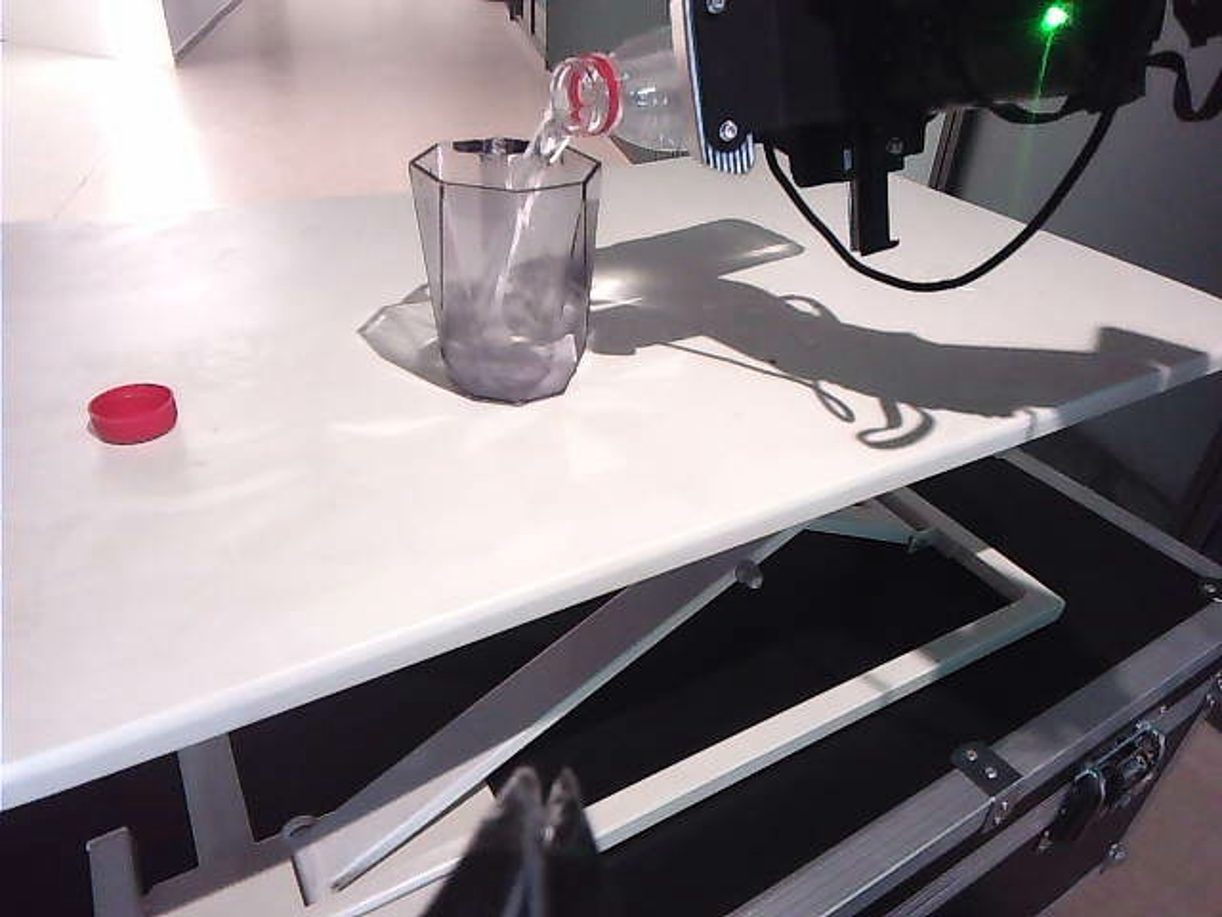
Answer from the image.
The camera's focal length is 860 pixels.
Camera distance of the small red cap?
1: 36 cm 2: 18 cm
1
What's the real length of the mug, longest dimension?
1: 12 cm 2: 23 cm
1
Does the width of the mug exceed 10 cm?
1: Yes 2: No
2
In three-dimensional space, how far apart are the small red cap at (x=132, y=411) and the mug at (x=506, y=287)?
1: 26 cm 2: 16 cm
2
